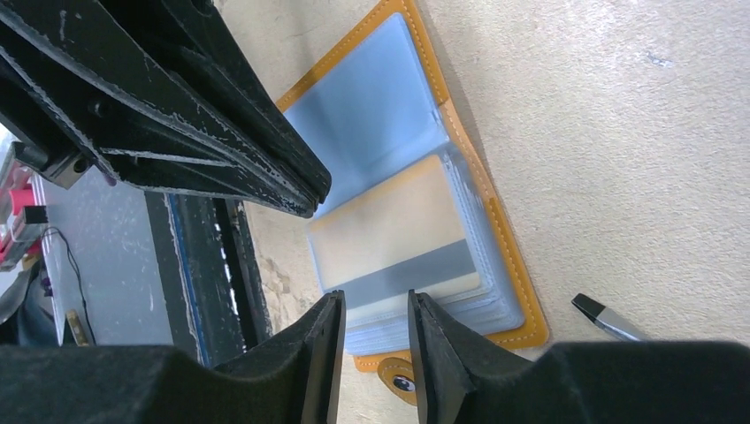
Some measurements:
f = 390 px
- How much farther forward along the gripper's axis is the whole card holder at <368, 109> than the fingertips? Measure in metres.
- 0.072 m.
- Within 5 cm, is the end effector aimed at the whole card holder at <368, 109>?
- Yes.
